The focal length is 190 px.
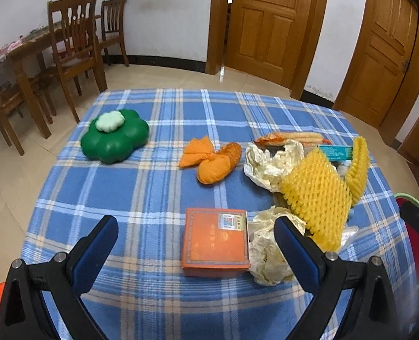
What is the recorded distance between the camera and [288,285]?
0.138 metres

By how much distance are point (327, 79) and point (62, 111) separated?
95.26 inches

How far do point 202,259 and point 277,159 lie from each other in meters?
0.131

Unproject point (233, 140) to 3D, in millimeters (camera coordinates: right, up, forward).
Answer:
(33, 39, 251)

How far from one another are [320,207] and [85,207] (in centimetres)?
23.4

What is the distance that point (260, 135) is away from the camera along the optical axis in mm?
267

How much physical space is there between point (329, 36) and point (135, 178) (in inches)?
70.15

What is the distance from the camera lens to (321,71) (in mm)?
1281

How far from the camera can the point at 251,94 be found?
347 millimetres

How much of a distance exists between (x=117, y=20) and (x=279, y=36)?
5.741 ft

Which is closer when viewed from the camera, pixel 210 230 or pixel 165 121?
pixel 210 230

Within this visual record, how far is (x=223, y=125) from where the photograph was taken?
0.891 feet

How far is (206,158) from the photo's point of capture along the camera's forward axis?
0.205 meters

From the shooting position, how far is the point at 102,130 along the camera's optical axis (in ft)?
0.650

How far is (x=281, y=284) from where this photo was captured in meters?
0.138

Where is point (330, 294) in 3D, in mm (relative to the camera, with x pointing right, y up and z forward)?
(44, -44, 44)

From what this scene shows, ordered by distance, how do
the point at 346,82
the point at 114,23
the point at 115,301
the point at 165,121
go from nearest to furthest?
the point at 115,301
the point at 165,121
the point at 346,82
the point at 114,23

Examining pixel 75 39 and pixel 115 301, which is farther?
pixel 75 39

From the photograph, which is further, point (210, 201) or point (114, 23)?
point (114, 23)

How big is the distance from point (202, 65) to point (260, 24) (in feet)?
2.522

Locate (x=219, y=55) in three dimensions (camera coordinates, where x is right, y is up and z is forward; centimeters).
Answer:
(11.4, 117.8, 165.3)

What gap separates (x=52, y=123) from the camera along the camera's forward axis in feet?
3.598

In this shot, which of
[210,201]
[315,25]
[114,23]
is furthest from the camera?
[114,23]
